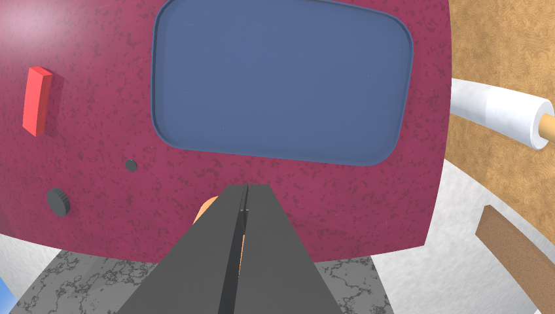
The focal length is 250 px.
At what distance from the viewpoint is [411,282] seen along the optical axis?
4.836ft

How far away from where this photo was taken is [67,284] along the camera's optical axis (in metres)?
0.538

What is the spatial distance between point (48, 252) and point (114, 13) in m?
2.414

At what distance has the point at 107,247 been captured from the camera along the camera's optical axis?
353 mm

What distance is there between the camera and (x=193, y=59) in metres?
0.249

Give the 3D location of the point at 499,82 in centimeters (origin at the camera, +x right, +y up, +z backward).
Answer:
(51.3, 17.3, -40.6)

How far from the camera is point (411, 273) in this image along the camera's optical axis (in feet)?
4.720

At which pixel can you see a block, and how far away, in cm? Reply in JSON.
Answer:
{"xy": [36, 100], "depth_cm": 24.0}

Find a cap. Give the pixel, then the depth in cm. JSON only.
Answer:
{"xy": [58, 201], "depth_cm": 30.6}

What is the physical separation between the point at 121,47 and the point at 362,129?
0.304 meters

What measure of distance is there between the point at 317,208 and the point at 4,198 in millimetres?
681

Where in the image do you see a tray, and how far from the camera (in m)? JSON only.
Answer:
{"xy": [280, 79], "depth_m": 0.258}

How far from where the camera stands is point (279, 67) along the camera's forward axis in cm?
25.4

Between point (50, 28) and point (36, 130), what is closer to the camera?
point (50, 28)

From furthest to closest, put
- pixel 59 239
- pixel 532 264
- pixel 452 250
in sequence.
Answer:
pixel 452 250, pixel 532 264, pixel 59 239

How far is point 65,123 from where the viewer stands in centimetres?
27.5

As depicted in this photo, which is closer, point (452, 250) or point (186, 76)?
point (186, 76)

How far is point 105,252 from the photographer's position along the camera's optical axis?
0.358 metres

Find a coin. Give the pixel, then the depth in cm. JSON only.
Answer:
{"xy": [131, 165], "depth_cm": 29.5}

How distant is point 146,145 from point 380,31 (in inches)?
12.08

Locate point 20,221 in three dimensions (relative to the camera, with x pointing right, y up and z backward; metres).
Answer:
(-0.590, -0.148, -0.349)
